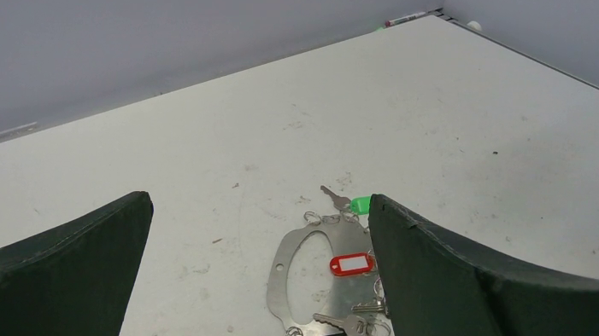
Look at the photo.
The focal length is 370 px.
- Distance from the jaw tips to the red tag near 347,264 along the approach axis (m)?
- 0.090 meters.
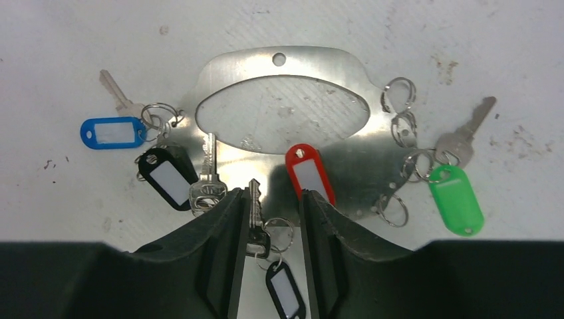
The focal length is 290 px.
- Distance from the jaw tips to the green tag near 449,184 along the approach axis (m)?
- 0.024 meters.
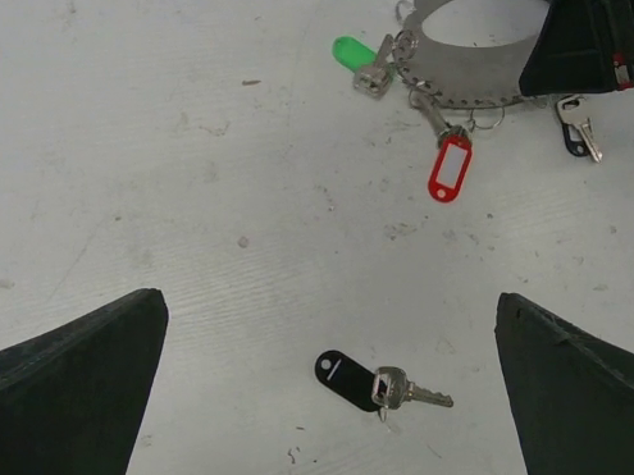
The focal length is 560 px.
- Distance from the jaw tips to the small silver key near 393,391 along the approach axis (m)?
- 0.061 meters.
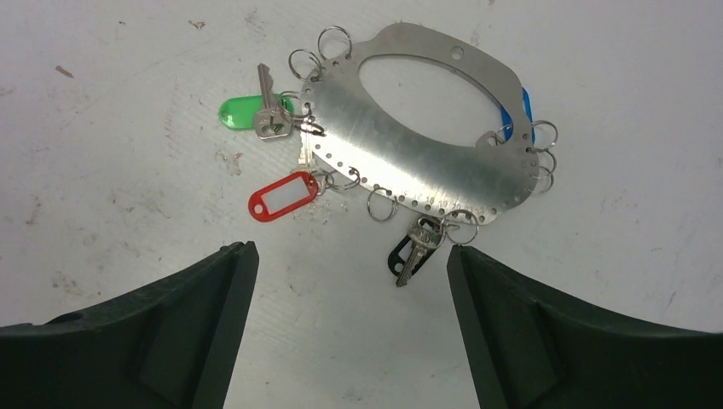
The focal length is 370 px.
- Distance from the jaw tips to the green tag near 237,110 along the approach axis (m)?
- 0.126 meters.
